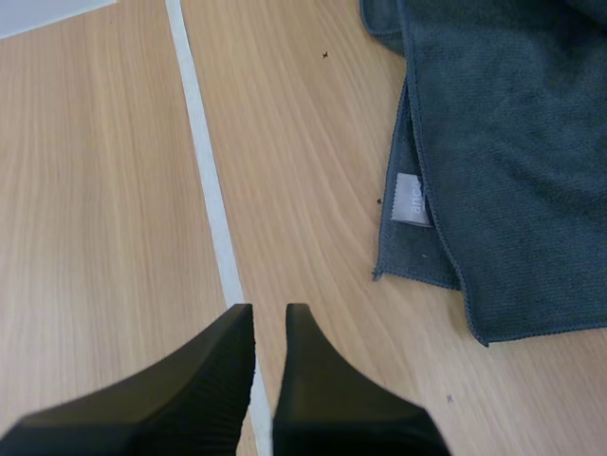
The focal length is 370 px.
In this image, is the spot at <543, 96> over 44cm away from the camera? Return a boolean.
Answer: false
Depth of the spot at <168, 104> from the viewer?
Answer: around 27.7cm
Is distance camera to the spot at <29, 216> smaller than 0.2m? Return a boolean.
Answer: false
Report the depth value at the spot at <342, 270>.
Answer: around 22.7cm
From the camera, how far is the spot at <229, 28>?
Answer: around 29.1cm
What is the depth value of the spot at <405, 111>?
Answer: around 23.7cm
